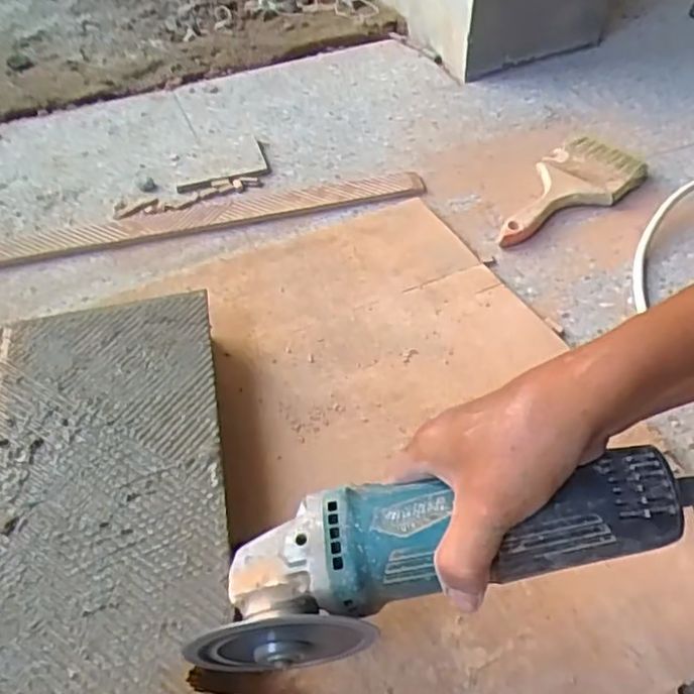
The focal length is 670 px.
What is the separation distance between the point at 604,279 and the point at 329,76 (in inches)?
19.65

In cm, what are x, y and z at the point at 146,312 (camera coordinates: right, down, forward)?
(-17.0, -2.9, 56.7)

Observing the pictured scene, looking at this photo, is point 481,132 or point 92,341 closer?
point 92,341

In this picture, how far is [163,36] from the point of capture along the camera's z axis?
3.254 ft

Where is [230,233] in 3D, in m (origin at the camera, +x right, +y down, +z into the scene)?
(-0.126, -0.123, 0.724)

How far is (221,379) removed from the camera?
0.58m

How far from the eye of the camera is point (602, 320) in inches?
24.63

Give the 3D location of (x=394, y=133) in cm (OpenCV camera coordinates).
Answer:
(6.0, -26.7, 83.7)

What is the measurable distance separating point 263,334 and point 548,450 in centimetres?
34.3

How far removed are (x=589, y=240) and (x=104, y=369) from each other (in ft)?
1.63

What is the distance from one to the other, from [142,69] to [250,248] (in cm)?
42.2

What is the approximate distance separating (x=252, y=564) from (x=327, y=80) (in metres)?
0.74

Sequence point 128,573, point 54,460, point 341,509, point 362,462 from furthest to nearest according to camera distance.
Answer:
point 362,462, point 54,460, point 128,573, point 341,509

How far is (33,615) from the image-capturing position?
403 millimetres

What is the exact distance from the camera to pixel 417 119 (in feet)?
2.82

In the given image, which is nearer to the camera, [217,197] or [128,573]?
[128,573]

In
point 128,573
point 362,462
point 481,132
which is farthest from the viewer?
point 481,132

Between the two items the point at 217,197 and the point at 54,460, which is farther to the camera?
the point at 217,197

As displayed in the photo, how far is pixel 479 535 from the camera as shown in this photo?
32.6 centimetres

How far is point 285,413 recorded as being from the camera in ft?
1.83

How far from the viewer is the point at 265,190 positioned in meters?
0.77

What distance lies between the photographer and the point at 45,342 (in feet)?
1.81

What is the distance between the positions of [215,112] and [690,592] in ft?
2.48
